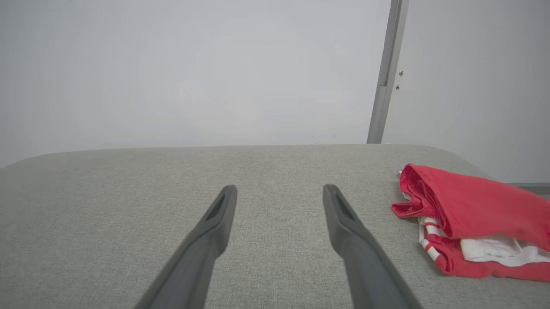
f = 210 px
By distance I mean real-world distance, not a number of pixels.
1. Report the point-to-point distance between point (x=105, y=119) and point (x=58, y=173). Answer in a sentence.
In the real scene, point (x=105, y=119) and point (x=58, y=173) are separated by 0.255 m, point to point.
2. Please give distance of point (x=351, y=75) from point (x=220, y=228). Answer in a sentence.
The estimated distance from point (x=220, y=228) to point (x=351, y=75) is 0.588 m.
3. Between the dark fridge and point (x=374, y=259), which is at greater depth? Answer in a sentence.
I don't see the dark fridge anywhere in the frame.
4. Does this frame include the grey post? Reply YES or NO.
YES
